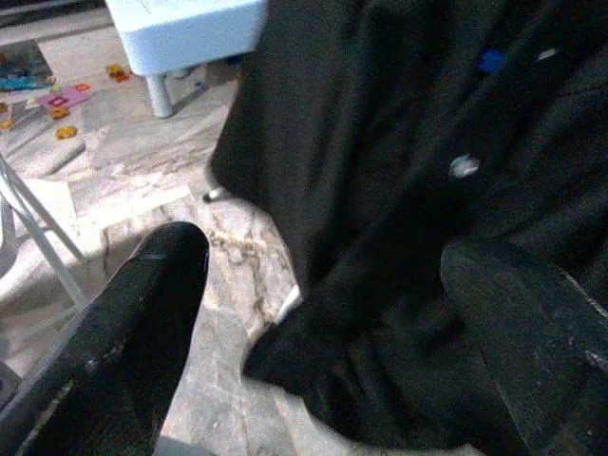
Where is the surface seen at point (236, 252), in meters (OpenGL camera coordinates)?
(-0.196, -0.072, -1.071)

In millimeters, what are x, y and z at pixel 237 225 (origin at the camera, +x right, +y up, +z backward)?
(-207, 1, -1143)

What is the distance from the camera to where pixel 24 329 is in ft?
3.077

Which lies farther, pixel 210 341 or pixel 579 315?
pixel 210 341

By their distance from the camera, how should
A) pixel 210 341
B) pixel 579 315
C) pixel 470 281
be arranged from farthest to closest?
pixel 210 341 → pixel 470 281 → pixel 579 315

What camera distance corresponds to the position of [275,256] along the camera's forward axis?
1055mm

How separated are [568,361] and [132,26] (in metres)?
0.349

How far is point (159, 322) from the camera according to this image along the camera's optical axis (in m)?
0.069

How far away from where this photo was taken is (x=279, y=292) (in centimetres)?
97.4

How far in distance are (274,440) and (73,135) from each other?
1.428 metres

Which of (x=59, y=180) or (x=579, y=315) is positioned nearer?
(x=579, y=315)

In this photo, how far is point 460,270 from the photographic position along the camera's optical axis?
3.73 inches

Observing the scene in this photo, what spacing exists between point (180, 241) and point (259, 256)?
977 millimetres

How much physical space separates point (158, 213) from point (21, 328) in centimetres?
45.1

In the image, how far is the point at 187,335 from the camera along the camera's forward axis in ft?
0.291

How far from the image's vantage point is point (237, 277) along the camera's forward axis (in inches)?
39.81

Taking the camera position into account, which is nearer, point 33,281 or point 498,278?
point 498,278

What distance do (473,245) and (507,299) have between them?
2.0cm

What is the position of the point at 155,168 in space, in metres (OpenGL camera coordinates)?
(-0.536, 0.203, -1.368)

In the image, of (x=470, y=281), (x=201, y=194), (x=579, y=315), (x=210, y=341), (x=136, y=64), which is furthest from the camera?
(x=201, y=194)

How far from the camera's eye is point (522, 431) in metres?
0.072

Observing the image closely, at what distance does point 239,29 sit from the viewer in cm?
33.5

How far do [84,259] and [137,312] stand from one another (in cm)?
117.4
